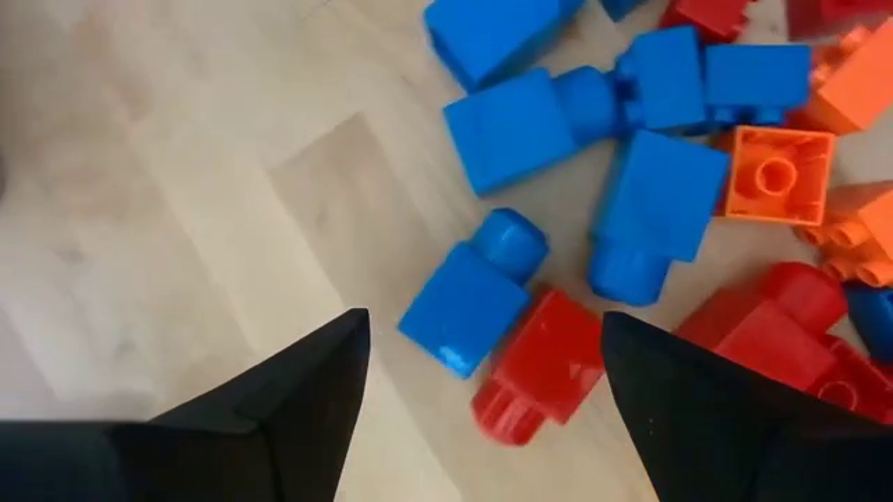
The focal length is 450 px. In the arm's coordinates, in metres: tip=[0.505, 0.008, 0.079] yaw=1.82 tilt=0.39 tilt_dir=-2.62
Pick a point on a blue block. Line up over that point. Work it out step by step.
Blue block: at (869, 300)
Spot straight below the gripper: (495, 312)
Gap right in the picture ≈ 0.136 m
Gap up in the picture ≈ 0.004 m
Picture right, in the arm's axes = (cos(yaw), sin(yaw)) = (cos(1.82), sin(1.82)) = (-0.247, 0.969)
Picture up, in the arm's axes = (-sin(yaw), cos(yaw)) = (-0.969, -0.247)
Move = gap right * picture right + gap up * picture up = 0.136 * (-0.247, 0.969) + 0.004 * (-0.969, -0.247) = (-0.037, 0.131) m
Goal = tip + move = (0.505, 0.008) + (-0.037, 0.131) = (0.468, 0.139) m
Distance to move = sqrt((-0.037)^2 + 0.131^2) = 0.136 m
Lined up before moving (within 0.02 m)? 0.136 >= 0.02, so no
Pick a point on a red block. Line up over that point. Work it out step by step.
Red block: at (547, 367)
Spot straight below the gripper: (495, 312)
Gap right in the picture ≈ 0.019 m
Gap up in the picture ≈ -0.020 m
Picture right, in the arm's axes = (cos(yaw), sin(yaw)) = (cos(1.82), sin(1.82)) = (-0.247, 0.969)
Picture up, in the arm's axes = (-sin(yaw), cos(yaw)) = (-0.969, -0.247)
Move = gap right * picture right + gap up * picture up = 0.019 * (-0.247, 0.969) + (-0.020) * (-0.969, -0.247) = (0.015, 0.023) m
Goal = tip + move = (0.505, 0.008) + (0.015, 0.023) = (0.520, 0.031) m
Distance to move = sqrt(0.015^2 + 0.023^2) = 0.027 m
Lined up before moving (within 0.02 m)? 0.027 >= 0.02, so no
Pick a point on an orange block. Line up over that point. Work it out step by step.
Orange block: at (776, 188)
Spot straight below the gripper: (495, 312)
Gap right in the picture ≈ 0.101 m
Gap up in the picture ≈ 0.044 m
Picture right, in the arm's axes = (cos(yaw), sin(yaw)) = (cos(1.82), sin(1.82)) = (-0.247, 0.969)
Picture up, in the arm's axes = (-sin(yaw), cos(yaw)) = (-0.969, -0.247)
Move = gap right * picture right + gap up * picture up = 0.101 * (-0.247, 0.969) + 0.044 * (-0.969, -0.247) = (-0.068, 0.087) m
Goal = tip + move = (0.505, 0.008) + (-0.068, 0.087) = (0.437, 0.095) m
Distance to move = sqrt((-0.068)^2 + 0.087^2) = 0.110 m
Lined up before moving (within 0.02 m)? 0.110 >= 0.02, so no
